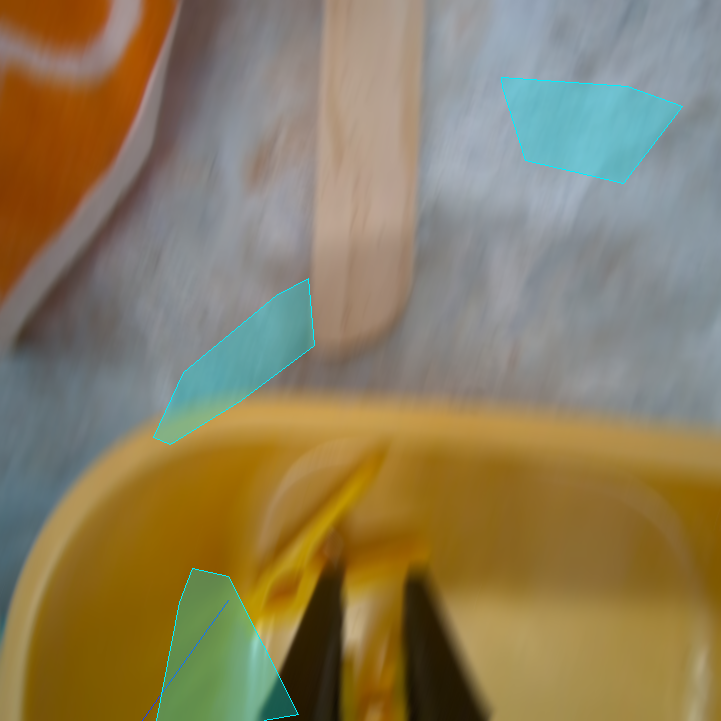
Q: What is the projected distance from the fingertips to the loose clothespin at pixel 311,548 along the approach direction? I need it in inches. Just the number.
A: 0.7
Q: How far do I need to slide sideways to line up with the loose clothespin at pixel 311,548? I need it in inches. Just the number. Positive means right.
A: -0.9
